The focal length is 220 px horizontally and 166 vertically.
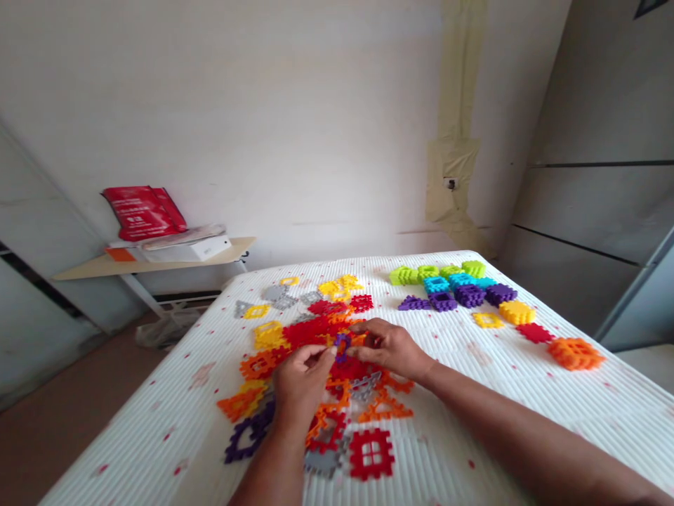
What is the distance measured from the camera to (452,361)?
361 mm

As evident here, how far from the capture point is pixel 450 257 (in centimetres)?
70.8

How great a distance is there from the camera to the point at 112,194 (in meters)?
1.272

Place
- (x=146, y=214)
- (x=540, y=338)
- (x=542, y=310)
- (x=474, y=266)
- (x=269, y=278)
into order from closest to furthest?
(x=540, y=338) < (x=542, y=310) < (x=474, y=266) < (x=269, y=278) < (x=146, y=214)

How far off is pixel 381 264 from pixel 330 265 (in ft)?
0.607

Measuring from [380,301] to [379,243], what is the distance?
102.1 centimetres

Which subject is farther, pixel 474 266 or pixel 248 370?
pixel 474 266

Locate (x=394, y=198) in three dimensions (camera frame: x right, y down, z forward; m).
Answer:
(0.367, -0.454, 1.349)

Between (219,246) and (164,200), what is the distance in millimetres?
450

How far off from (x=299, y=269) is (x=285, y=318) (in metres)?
0.267

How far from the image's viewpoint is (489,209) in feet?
4.072

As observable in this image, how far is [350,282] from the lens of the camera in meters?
0.646

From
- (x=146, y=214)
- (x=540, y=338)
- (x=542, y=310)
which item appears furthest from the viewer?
(x=146, y=214)

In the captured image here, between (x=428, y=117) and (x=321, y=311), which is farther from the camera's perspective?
(x=428, y=117)

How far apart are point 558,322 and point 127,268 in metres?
1.887

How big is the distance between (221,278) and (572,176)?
2.079m

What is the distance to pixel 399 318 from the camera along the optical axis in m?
0.485

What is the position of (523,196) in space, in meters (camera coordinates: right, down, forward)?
(0.833, -0.341, 0.858)

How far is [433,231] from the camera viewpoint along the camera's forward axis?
4.652 feet

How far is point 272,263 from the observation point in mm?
1666

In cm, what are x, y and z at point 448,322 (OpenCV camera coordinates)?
(23.9, 20.0, 44.6)

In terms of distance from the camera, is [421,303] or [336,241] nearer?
[421,303]

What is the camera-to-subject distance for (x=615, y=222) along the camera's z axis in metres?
0.533
